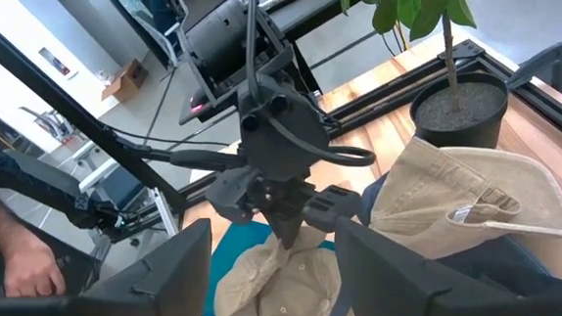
Prompt: How big is the gap between the gripper tips and the tan hat at (278, 290)?
Response: roughly 36.6 centimeters

